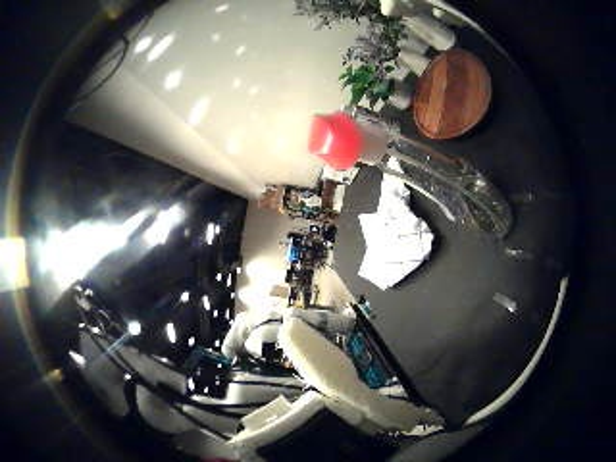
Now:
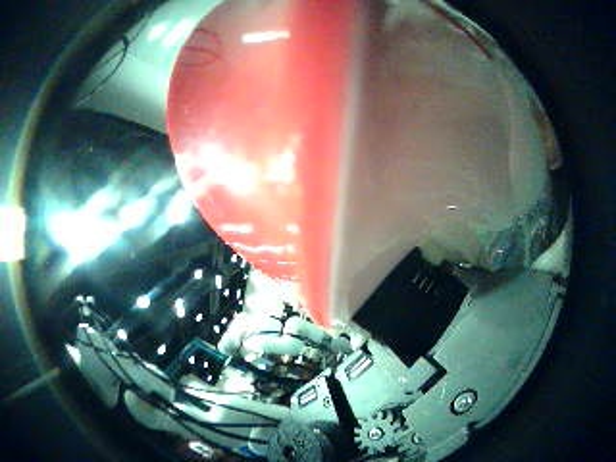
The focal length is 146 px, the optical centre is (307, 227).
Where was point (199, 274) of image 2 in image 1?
[185, 296]
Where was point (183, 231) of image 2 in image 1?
[167, 253]
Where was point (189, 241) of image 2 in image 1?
[173, 262]
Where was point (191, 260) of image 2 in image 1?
[176, 283]
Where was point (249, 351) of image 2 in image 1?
[254, 344]
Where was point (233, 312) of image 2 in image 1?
[225, 333]
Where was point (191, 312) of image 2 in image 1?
[183, 336]
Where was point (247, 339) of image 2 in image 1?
[249, 336]
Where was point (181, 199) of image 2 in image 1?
[163, 219]
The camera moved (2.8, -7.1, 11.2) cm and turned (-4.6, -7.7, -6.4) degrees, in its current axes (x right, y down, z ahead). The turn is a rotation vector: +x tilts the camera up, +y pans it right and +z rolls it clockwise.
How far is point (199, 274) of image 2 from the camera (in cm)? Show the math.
Match in image 1: (185, 296)
Lens distortion: too large to triangulate
Depth ~ 334.6 cm
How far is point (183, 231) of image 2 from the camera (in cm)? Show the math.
Match in image 1: (167, 253)
Lens distortion: too large to triangulate
Depth ~ 270.3 cm
